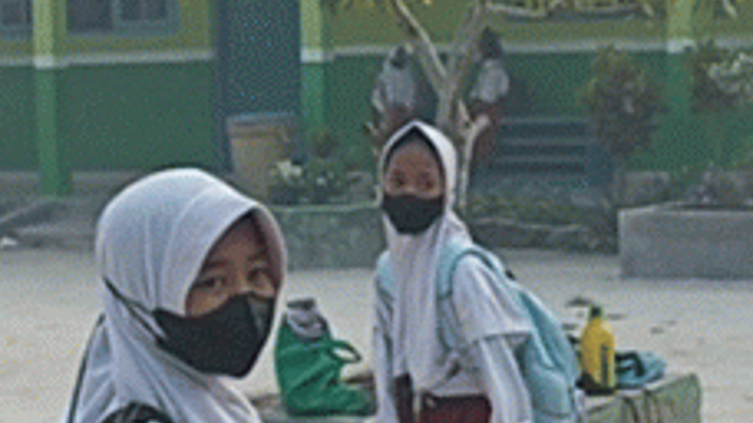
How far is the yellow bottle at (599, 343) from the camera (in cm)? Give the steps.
Endpoints: (595, 303), (598, 393)
Physical size ≈ 27.4 cm
Size in the image = √((598 − 595)² + (393 − 303)²) = 90 px
Focal length ≈ 2950 px
Depth = focal length × physical size / size in the image = 2950 × 27.4 / 90 = 898.1 cm
